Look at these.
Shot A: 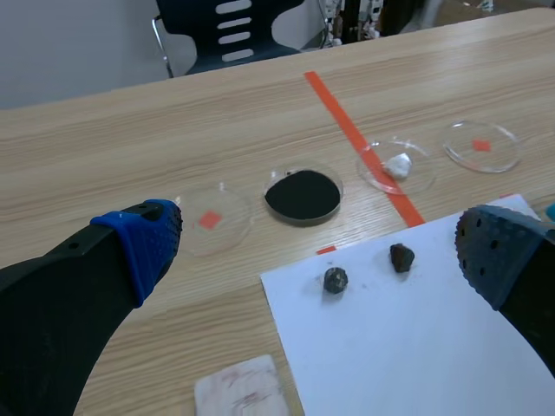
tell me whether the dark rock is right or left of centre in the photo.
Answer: right
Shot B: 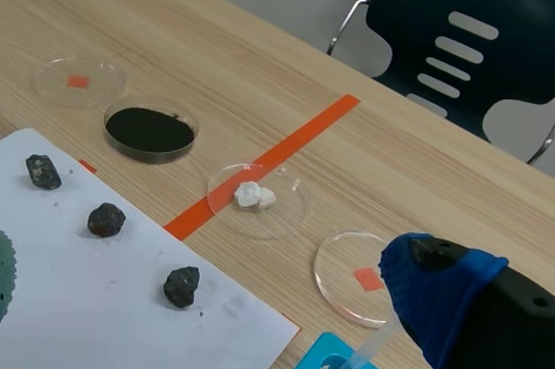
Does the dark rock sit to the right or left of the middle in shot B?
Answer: left
